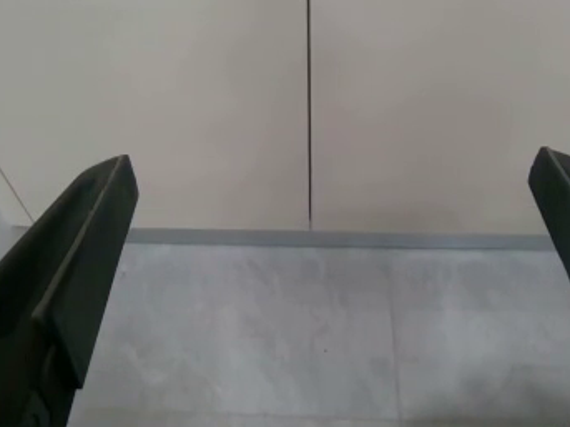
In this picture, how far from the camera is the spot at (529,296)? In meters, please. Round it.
It's roughly 0.79 meters from the lens.
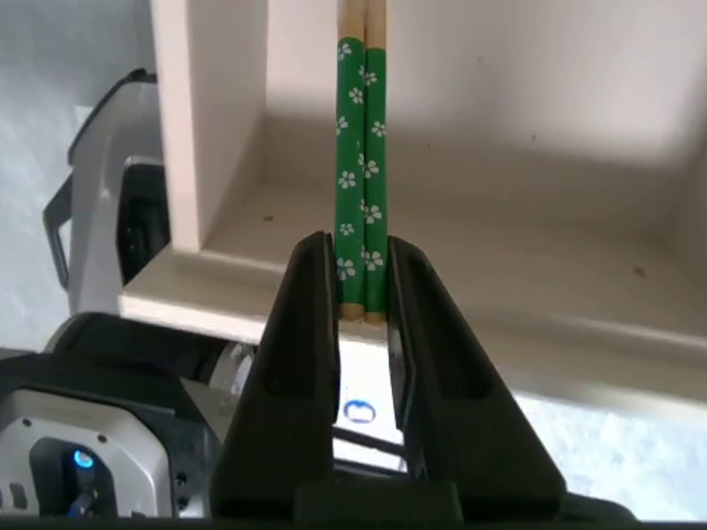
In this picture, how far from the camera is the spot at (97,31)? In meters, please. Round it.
It's roughly 0.71 meters from the lens.
